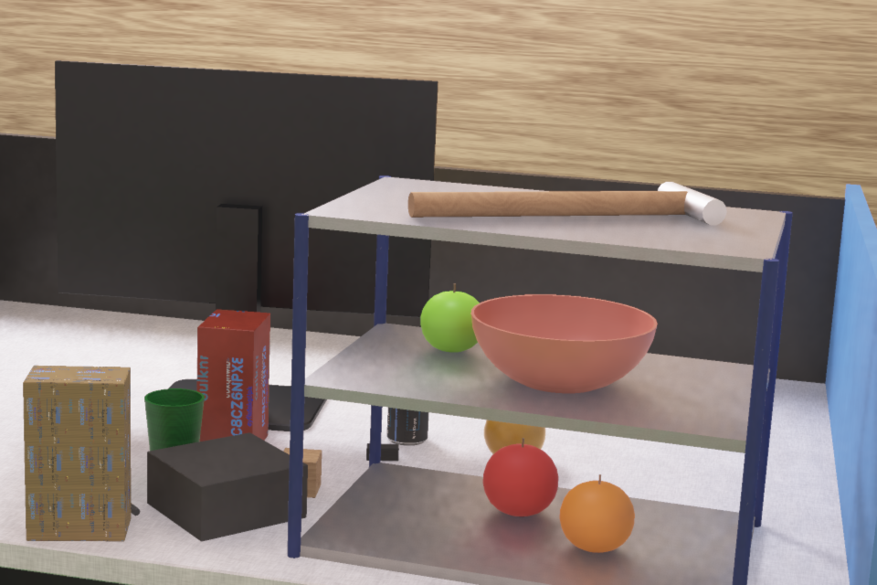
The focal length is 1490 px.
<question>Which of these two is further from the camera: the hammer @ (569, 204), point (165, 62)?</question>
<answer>point (165, 62)</answer>
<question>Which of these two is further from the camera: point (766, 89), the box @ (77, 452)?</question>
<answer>point (766, 89)</answer>
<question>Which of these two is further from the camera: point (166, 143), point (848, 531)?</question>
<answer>point (166, 143)</answer>
